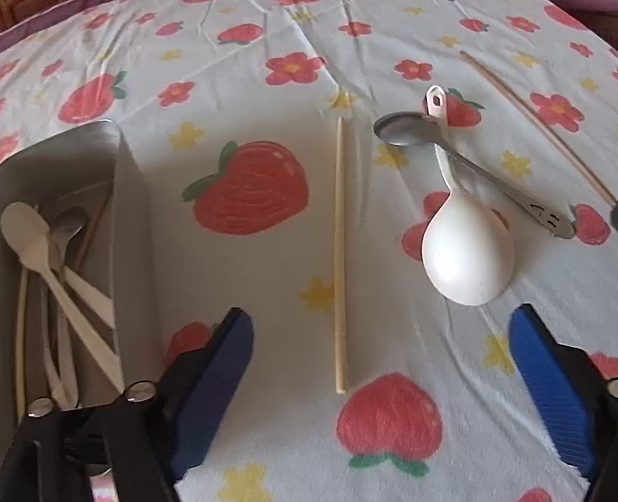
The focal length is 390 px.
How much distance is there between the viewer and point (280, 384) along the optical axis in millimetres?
188

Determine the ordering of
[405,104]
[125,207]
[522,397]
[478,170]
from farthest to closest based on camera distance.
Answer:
[405,104], [478,170], [125,207], [522,397]

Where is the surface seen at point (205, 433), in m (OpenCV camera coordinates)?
(-0.027, 0.044, 0.086)

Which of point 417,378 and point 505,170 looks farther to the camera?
point 505,170

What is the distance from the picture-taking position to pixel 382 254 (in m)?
0.22

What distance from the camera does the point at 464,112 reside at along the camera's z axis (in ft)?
0.92

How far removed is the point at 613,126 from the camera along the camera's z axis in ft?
0.88

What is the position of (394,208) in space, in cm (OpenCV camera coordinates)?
(5.3, -2.6, 23.7)

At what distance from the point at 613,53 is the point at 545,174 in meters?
0.31

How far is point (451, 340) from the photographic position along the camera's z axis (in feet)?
0.62

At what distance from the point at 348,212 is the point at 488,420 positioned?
144 mm

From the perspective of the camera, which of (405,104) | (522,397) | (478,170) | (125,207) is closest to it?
(522,397)

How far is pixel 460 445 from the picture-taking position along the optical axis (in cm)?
16.2

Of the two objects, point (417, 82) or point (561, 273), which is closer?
point (561, 273)

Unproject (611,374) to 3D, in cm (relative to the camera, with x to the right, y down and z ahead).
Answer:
(16.6, 7.8, 16.5)

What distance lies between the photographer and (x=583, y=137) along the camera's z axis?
0.856 feet

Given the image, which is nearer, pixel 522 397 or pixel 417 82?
pixel 522 397

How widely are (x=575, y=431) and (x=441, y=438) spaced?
0.11m

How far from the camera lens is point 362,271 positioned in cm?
21.6

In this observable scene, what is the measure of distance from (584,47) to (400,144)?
33.8 cm

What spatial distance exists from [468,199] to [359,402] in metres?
0.13

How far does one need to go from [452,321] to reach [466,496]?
0.09 m

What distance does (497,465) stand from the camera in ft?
0.50
